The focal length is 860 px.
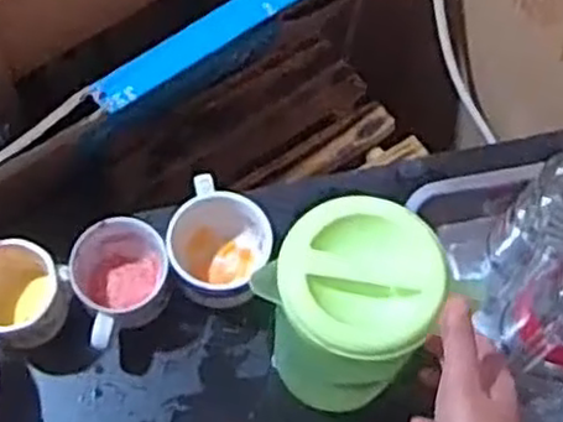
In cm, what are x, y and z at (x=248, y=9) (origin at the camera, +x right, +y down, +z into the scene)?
(-3.2, -18.7, 80.9)

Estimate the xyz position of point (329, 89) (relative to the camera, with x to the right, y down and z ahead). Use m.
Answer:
(0.054, -0.139, 0.999)

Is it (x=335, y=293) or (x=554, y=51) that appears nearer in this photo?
(x=335, y=293)

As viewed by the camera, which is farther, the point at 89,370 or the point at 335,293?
the point at 89,370

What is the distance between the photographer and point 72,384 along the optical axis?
71.9cm

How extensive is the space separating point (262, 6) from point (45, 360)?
0.379 m

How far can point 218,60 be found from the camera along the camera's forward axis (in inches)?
37.74

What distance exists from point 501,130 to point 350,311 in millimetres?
519

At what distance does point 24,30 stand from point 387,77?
0.469m

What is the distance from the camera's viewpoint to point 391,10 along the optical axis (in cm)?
107.3

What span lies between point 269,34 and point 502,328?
0.413 metres

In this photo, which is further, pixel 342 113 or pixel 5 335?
pixel 342 113

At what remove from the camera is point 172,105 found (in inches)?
37.66

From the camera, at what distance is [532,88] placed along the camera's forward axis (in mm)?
956

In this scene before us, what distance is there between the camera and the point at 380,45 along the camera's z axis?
1.100 metres

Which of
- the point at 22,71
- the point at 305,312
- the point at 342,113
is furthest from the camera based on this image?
the point at 342,113

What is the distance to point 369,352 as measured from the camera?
54.4cm

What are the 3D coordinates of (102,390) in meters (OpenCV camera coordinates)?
(-0.153, 0.153, 0.719)

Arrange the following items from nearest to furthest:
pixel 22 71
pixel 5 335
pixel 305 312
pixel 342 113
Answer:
pixel 305 312 < pixel 5 335 < pixel 22 71 < pixel 342 113

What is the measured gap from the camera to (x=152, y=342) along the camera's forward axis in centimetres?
73.1

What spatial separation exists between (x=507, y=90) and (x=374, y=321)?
51.5cm

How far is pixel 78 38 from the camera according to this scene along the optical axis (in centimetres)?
93.7

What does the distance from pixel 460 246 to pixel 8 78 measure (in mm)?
487
